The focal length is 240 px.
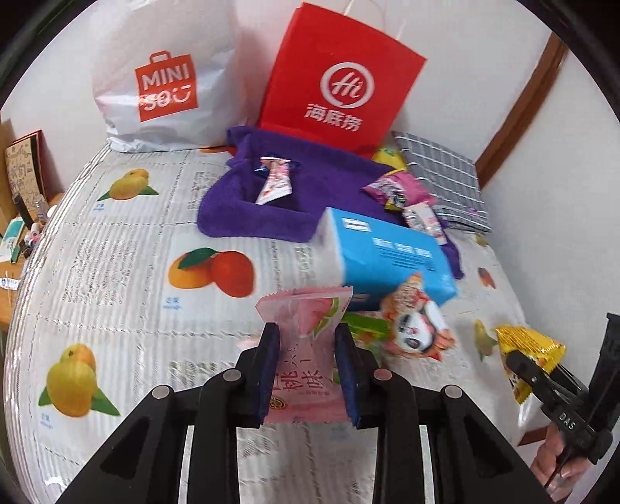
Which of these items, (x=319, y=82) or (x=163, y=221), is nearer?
(x=163, y=221)

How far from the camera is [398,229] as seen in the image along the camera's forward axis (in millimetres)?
243

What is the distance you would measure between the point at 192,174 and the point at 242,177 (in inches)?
3.41

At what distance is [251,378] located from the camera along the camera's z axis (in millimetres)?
77

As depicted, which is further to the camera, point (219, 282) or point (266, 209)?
point (266, 209)

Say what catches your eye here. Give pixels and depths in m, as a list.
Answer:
- blue tissue pack (387, 251): 0.211 m
- magenta packet (391, 190): 0.339 m
- white-and-pink wrapper (275, 182): 0.246 m
- red paper bag (341, 85): 0.284 m
- pink peach-flavour snack packet (303, 349): 0.110 m
- purple towel (310, 194): 0.322 m

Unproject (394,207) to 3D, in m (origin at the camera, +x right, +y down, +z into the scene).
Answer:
(0.137, -0.096, 0.342)

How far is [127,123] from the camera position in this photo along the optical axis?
8.60 inches

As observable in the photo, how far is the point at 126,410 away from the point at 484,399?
0.389m

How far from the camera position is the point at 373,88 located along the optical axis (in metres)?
0.291

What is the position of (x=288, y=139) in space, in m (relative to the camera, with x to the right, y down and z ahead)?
(-0.028, -0.214, 0.350)

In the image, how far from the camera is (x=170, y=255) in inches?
7.86

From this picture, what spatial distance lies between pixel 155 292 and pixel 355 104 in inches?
15.02

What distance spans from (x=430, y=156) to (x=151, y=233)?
0.578 metres

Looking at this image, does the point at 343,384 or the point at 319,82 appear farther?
the point at 319,82

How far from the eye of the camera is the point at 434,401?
63mm

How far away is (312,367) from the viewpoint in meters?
0.109

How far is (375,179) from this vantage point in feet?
1.363
